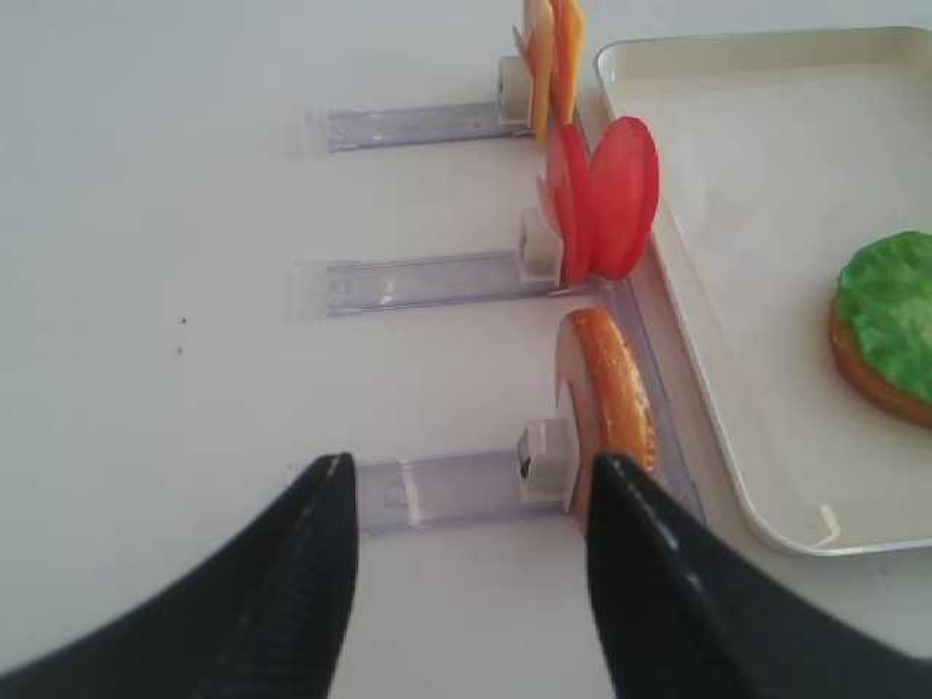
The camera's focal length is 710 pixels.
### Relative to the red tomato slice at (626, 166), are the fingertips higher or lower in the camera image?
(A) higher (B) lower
(B)

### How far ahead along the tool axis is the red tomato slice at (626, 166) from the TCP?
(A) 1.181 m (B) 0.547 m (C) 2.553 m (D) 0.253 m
(D)

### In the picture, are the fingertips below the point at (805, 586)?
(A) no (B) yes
(A)

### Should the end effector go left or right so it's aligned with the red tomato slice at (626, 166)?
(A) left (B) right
(B)

